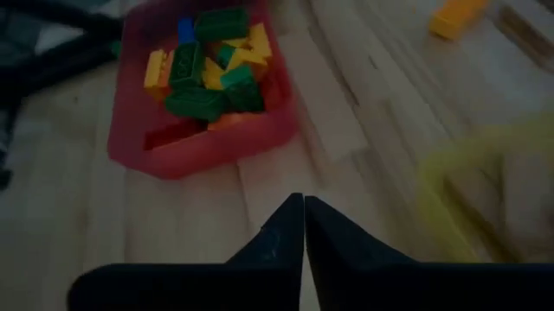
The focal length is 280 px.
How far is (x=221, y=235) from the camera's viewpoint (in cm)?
27.1

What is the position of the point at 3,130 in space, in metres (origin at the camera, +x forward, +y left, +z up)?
(0.418, 0.414, 0.039)

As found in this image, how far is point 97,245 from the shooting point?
0.30 meters

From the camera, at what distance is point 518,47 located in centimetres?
28.9

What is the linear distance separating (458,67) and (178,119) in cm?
31.1

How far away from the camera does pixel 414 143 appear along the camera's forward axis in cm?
26.8

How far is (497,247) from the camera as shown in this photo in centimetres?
20.2

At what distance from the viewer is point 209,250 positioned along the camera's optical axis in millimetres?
267

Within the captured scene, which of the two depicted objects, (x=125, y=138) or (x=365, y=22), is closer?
(x=125, y=138)

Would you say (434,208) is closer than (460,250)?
No

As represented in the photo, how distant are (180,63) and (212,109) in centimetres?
8.9

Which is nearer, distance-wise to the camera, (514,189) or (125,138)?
(514,189)

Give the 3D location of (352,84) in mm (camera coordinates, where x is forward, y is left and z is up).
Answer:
(316, -82, 82)

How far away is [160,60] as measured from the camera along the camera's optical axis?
365mm

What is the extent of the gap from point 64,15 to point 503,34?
0.55 meters

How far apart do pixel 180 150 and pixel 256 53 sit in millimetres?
129

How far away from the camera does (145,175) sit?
0.33 meters

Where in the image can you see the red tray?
(148, 150)
